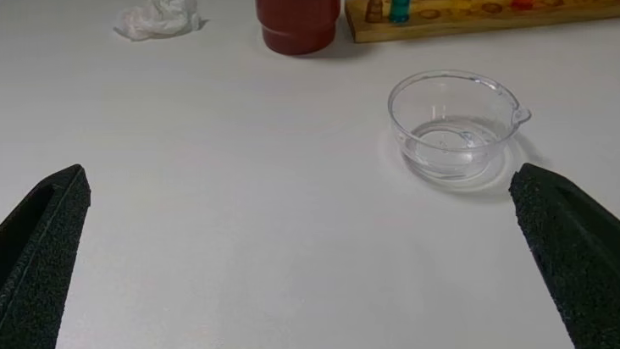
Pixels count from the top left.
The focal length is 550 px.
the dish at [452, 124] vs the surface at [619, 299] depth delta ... 33.7 centimeters
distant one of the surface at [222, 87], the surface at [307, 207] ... The surface at [222, 87]
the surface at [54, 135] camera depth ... 43.8 centimeters
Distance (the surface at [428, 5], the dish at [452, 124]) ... 15.9 centimeters
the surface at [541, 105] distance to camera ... 44.4 centimeters
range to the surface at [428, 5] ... 53.0 centimeters
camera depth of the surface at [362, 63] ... 49.1 centimeters
